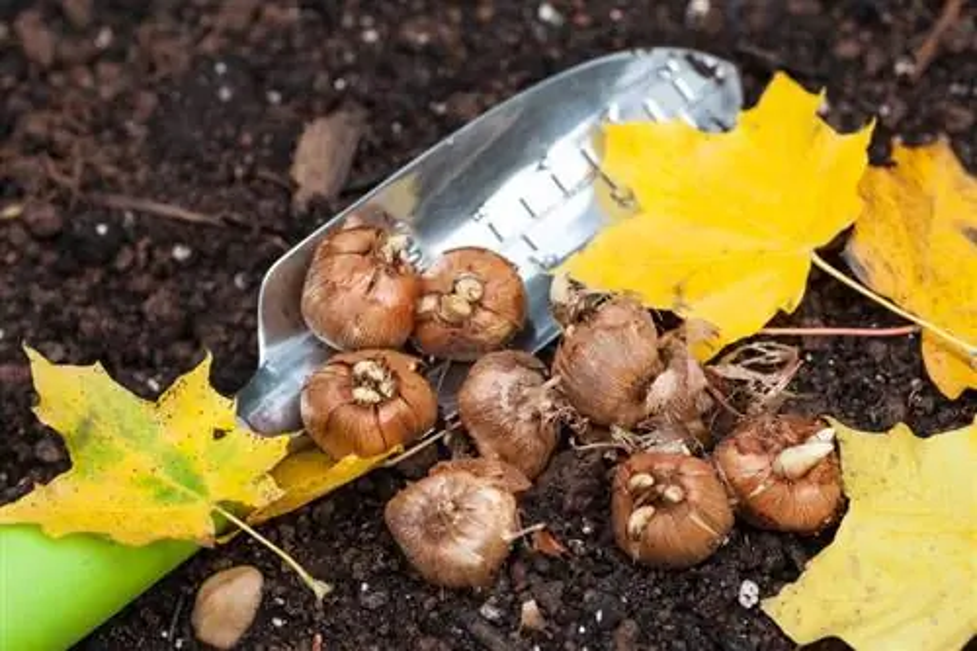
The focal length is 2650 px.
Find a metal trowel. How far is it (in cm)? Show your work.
Pixel: (497, 202)
Edges: (239, 397), (712, 57)
Apparent size = sqrt((712 - 239)^2 + (397 - 57)^2) = 583 px
Real size ≈ 16.0 cm
Distance = focal length * real size / apparent size = 2650 * 16.0 / 583 = 72.7 cm
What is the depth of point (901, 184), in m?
0.715
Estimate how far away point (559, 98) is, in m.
0.737
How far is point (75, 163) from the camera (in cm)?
77.1
